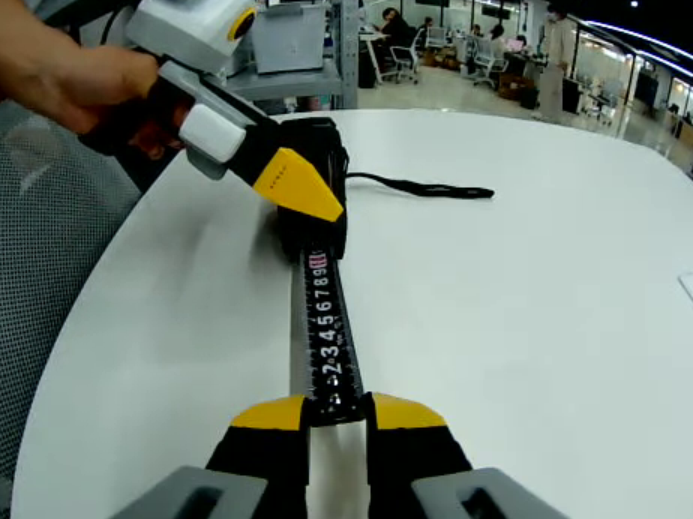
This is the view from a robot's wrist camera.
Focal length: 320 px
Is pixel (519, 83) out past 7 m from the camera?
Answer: no
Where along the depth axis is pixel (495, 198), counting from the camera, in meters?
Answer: 0.291 m
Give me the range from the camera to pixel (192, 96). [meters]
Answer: 0.148 m
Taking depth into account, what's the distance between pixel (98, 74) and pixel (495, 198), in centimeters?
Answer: 35.1 cm
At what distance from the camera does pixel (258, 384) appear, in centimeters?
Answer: 15.5 cm
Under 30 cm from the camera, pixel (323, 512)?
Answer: yes
